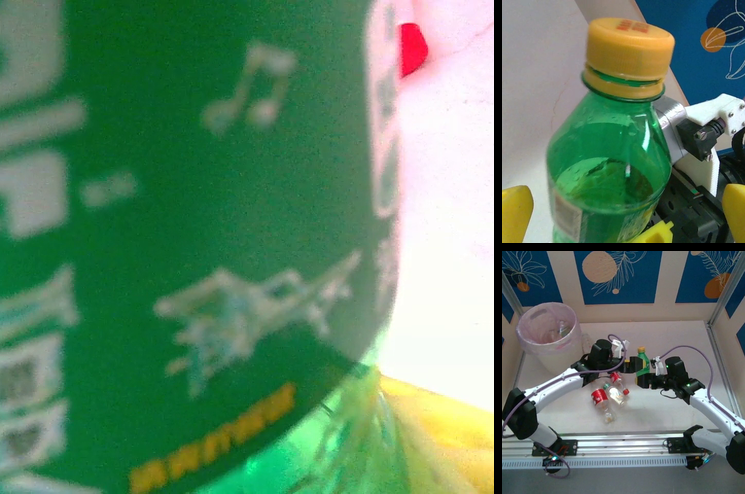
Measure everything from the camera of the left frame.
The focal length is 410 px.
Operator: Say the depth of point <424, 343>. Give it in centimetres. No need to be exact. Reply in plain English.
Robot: It's roughly 23 cm from the lens.
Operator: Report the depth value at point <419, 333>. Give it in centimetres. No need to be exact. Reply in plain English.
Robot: Close to 23 cm.
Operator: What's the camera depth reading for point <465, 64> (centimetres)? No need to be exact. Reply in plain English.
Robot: Estimated at 26 cm.
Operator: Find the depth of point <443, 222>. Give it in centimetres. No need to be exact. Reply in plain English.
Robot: The depth is 24 cm.
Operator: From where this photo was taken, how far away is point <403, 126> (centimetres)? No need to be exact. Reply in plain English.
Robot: About 27 cm.
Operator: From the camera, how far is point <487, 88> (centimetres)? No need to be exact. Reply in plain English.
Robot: Depth: 24 cm.
